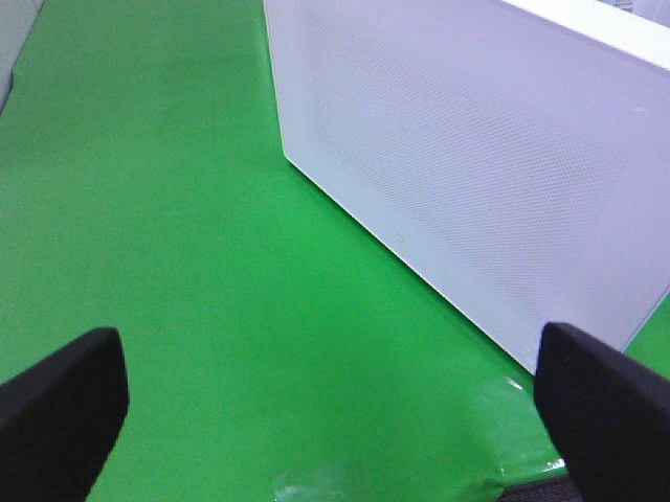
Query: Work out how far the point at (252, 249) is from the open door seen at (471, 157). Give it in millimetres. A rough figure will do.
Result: ~237 millimetres
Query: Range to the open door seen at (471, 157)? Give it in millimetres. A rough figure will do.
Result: ~310 millimetres
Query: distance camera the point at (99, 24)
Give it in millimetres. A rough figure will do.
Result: ~788 millimetres
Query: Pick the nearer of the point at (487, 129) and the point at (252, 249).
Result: the point at (487, 129)
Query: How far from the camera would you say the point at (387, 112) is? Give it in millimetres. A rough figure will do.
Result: ~355 millimetres
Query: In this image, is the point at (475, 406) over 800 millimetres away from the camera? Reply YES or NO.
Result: NO
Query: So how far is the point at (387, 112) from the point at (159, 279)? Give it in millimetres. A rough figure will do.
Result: ~250 millimetres
